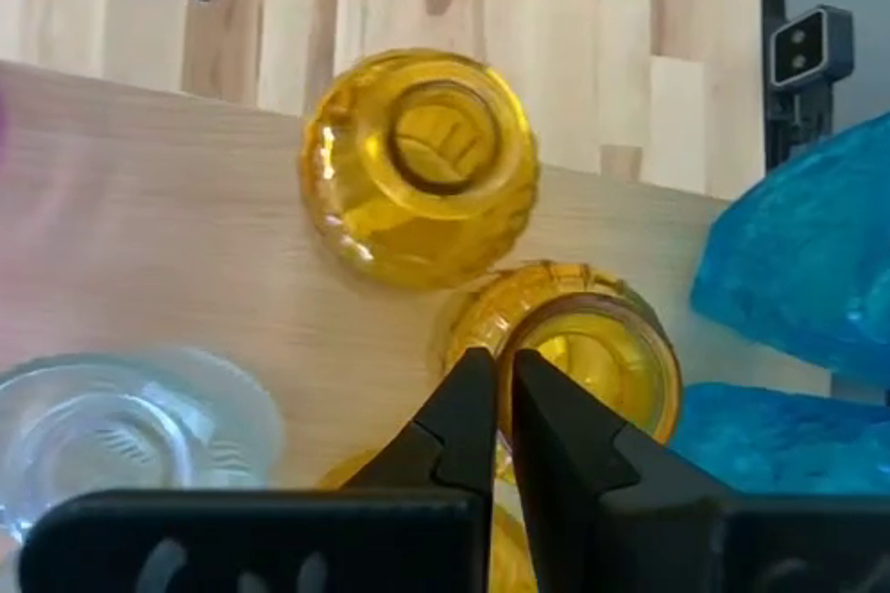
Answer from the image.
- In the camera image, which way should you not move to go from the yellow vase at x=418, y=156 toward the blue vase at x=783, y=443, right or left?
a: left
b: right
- a
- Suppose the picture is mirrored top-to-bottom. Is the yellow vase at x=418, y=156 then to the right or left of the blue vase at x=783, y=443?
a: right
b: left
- b
